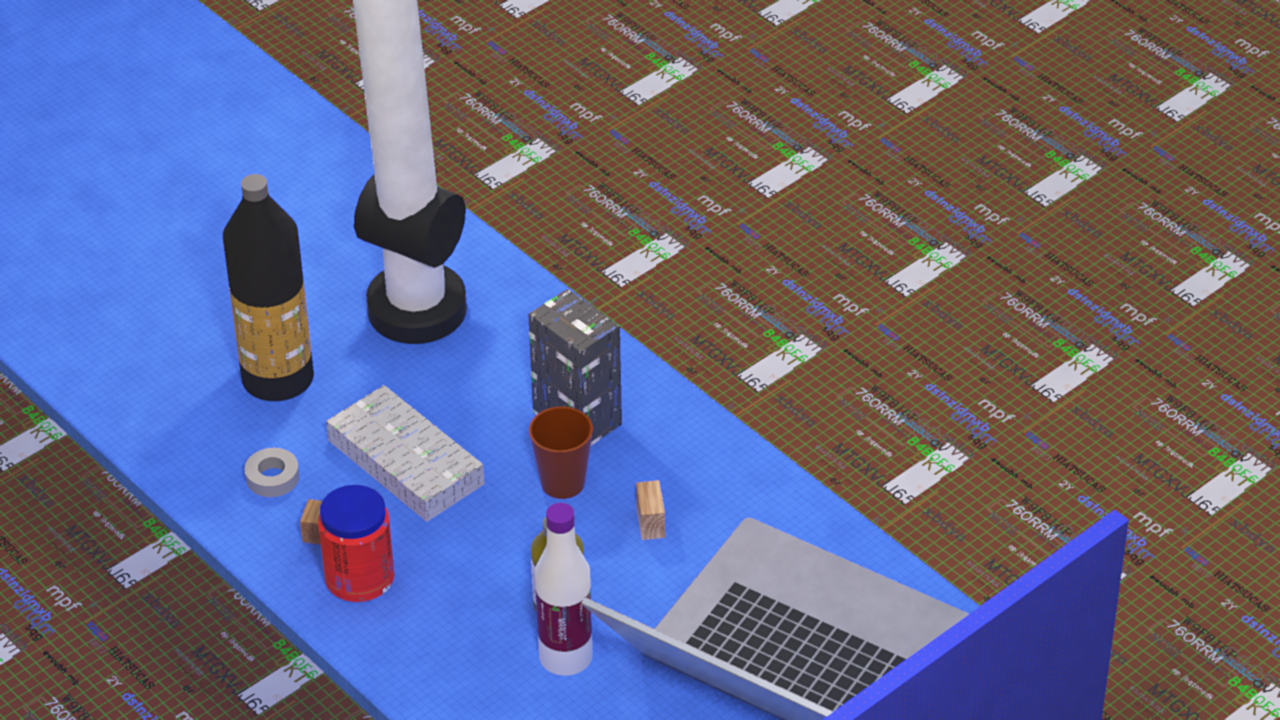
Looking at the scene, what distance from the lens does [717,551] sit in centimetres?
376.9

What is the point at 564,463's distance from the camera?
149.35 inches

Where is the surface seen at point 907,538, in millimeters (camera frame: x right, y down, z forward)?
(391, 261, 4817)

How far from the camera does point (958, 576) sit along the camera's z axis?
4762 mm

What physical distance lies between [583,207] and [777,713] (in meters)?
1.89

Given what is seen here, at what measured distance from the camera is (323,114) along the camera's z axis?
435.3 cm

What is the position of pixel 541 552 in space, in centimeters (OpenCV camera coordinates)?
(-10.9, 21.3, 364.7)

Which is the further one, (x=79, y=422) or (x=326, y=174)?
(x=326, y=174)

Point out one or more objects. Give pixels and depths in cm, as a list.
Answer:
- box (405,453): 385.4 cm
- cup (561,450): 377.8 cm

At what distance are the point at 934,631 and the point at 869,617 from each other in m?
0.07

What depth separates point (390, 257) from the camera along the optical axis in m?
3.98

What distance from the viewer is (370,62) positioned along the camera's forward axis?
3751mm

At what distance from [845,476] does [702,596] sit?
3.987 ft

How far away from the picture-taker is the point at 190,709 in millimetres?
4599

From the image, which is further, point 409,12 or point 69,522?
point 69,522

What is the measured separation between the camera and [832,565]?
12.307 ft

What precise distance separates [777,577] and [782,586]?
0.01 meters

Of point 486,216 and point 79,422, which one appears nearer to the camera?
point 79,422
